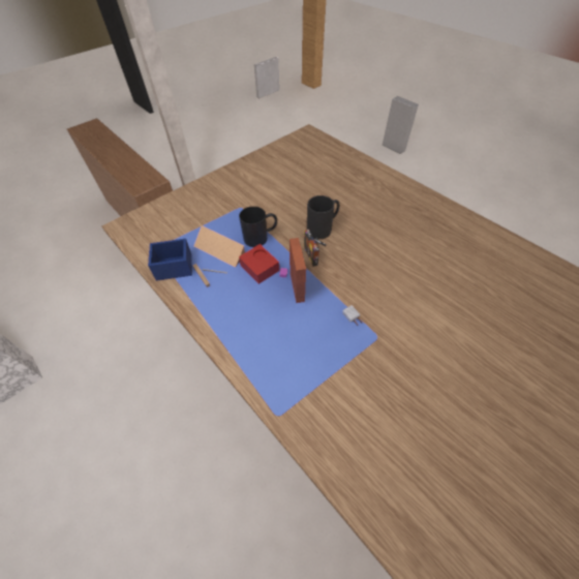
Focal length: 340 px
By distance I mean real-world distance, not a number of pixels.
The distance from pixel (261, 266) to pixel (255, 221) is 174 mm.
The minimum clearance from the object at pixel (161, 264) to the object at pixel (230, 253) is 26 mm.
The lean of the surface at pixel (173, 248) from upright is 0°.
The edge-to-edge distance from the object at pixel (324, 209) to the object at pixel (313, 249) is 33 mm.
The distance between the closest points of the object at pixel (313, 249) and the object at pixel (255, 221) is 90 mm.
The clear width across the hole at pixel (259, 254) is 36 mm.
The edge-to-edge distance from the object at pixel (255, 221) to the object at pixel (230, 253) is 34 mm.
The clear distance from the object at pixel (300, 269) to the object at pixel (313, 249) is 46 mm.
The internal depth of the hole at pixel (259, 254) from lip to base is 7 mm.
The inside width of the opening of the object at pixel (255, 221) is 70 mm.
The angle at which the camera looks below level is 54°.
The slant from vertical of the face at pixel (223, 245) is 48°.
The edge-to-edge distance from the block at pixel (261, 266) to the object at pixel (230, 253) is 9 mm.
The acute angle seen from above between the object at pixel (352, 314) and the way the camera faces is 31°.
